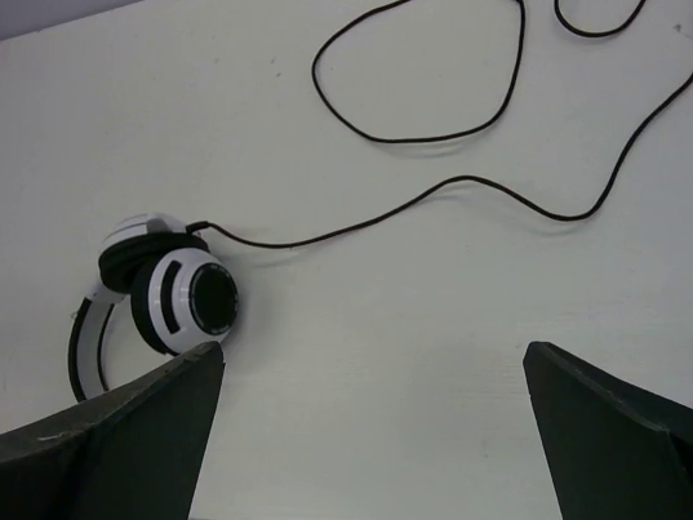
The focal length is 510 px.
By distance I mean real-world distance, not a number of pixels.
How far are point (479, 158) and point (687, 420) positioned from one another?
1.384ft

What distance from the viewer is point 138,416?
0.099 meters

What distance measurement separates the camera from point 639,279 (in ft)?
1.261

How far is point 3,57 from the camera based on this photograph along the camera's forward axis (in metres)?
0.877

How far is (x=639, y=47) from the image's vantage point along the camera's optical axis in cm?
46.1

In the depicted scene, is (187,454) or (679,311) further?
(679,311)

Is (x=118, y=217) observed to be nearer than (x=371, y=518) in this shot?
No

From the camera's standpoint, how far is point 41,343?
0.595 m

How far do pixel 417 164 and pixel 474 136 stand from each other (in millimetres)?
61

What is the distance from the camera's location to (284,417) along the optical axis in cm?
45.1

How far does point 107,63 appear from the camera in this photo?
2.502 ft

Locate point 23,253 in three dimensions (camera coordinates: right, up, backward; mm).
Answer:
(-410, 8, -667)

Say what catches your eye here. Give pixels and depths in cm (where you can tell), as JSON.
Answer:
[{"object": "cord", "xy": [462, 180]}, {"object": "headphones", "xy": [181, 300], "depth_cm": 43.1}]

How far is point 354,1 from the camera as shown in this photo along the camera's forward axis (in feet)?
2.042

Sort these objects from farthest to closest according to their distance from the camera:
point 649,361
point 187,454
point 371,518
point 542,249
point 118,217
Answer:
point 118,217
point 542,249
point 371,518
point 649,361
point 187,454

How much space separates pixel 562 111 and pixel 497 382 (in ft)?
0.853

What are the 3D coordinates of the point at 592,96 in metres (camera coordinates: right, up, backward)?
(0.229, 0.153, -0.459)

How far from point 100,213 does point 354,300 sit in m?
0.369
